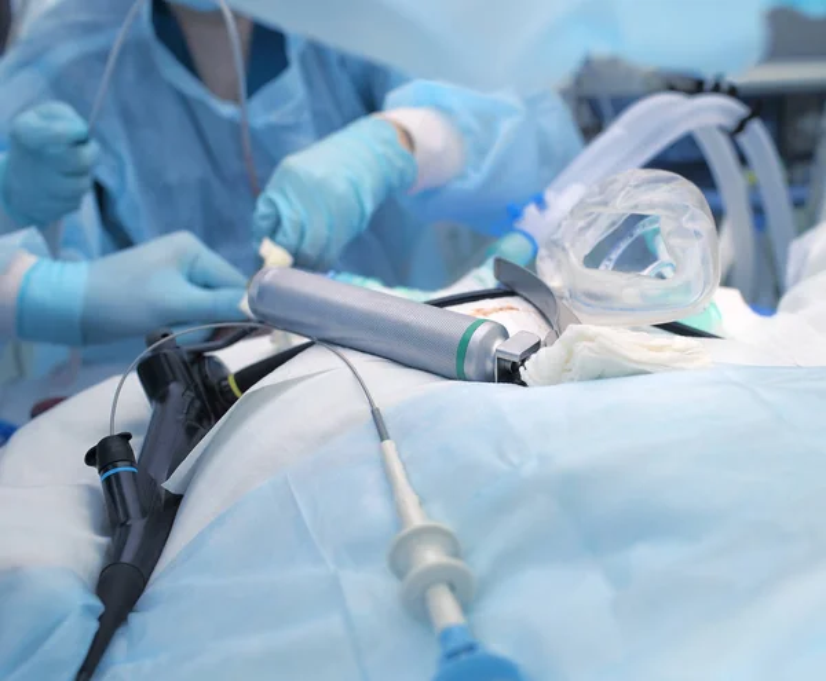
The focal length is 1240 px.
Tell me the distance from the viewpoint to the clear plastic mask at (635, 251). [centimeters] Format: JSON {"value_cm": 72.2}
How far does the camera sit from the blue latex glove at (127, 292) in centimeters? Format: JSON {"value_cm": 93.1}
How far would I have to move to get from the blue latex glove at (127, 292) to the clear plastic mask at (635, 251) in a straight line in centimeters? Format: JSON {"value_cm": 40.4}
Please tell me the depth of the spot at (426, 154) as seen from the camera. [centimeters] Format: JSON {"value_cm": 106.9}
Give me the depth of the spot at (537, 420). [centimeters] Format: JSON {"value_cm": 57.2}
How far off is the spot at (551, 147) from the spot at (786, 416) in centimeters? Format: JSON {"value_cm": 65.1}
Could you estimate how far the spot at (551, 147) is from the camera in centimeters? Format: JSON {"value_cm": 118.3}
